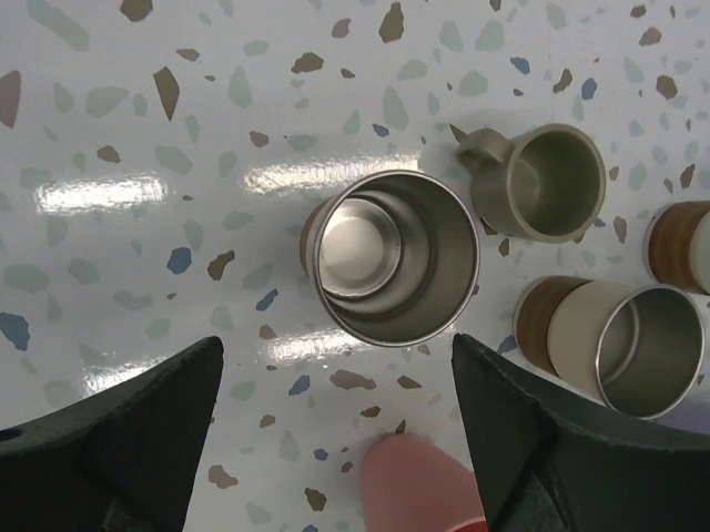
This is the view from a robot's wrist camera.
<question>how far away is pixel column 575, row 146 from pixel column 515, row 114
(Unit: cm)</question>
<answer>5 cm</answer>
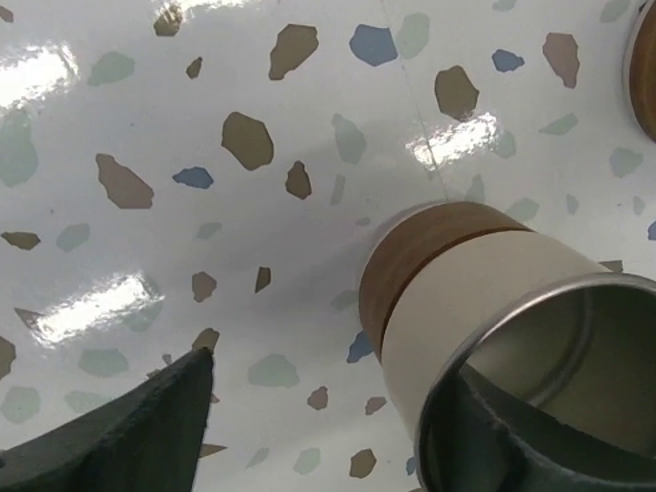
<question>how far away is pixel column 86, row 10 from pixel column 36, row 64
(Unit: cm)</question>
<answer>2 cm</answer>
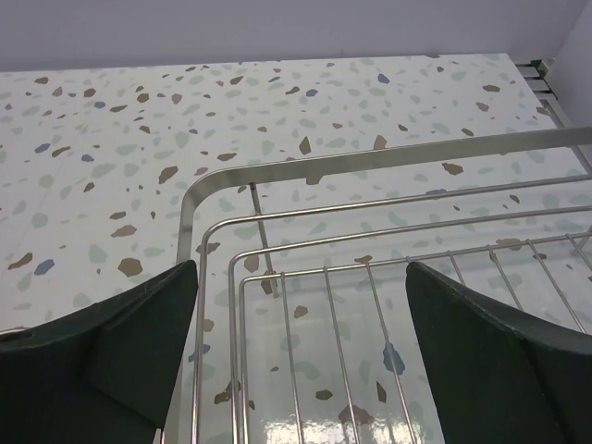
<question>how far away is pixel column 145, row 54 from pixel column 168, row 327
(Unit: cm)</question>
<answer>46 cm</answer>
